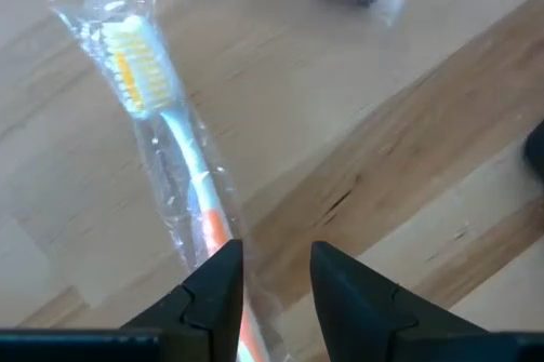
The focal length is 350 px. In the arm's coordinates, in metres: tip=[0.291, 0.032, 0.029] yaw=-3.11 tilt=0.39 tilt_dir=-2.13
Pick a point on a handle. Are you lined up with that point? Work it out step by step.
Handle: at (210, 229)
Going straight down, the gripper lands at: (256, 247)
Gap right in the picture ≈ -0.018 m
Gap up in the picture ≈ 0.008 m
Picture right, in the arm's axes = (cos(yaw), sin(yaw)) = (cos(-3.11), sin(-3.11)) = (-1.000, -0.032)
Picture up, in the arm's axes = (-sin(yaw), cos(yaw)) = (0.032, -1.000)
Move = gap right · picture right + gap up · picture up = -0.018 · (-1.000, -0.032) + 0.008 · (0.032, -1.000) = (0.018, -0.007) m
New position = tip + move = (0.291, 0.032) + (0.018, -0.007) = (0.309, 0.025) m
Distance to move = √(0.018² + (-0.007)²) = 0.019 m
Lined up (within 0.02 m)? 0.019 < 0.02, so yes
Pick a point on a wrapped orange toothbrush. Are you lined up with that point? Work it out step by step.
Wrapped orange toothbrush: at (170, 141)
Going straight down, the gripper lands at: (256, 247)
Gap right in the picture ≈ -0.032 m
Gap up in the picture ≈ 0.039 m
Picture right, in the arm's axes = (cos(yaw), sin(yaw)) = (cos(-3.11), sin(-3.11)) = (-1.000, -0.032)
Picture up, in the arm's axes = (-sin(yaw), cos(yaw)) = (0.032, -1.000)
Move = gap right · picture right + gap up · picture up = -0.032 · (-1.000, -0.032) + 0.039 · (0.032, -1.000) = (0.033, -0.038) m
New position = tip + move = (0.291, 0.032) + (0.033, -0.038) = (0.324, -0.006) m
Distance to move = √(0.033² + (-0.038)²) = 0.050 m
Lined up (within 0.02 m)? 0.050 ≥ 0.02, so no
